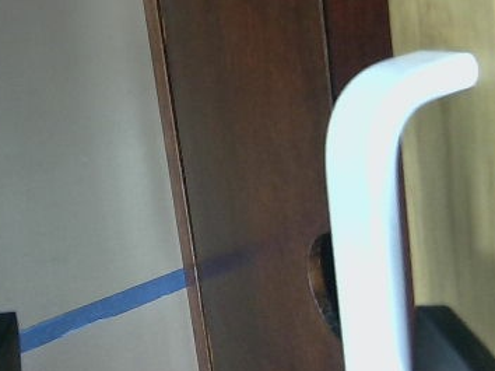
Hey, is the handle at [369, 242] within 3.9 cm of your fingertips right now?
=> No.
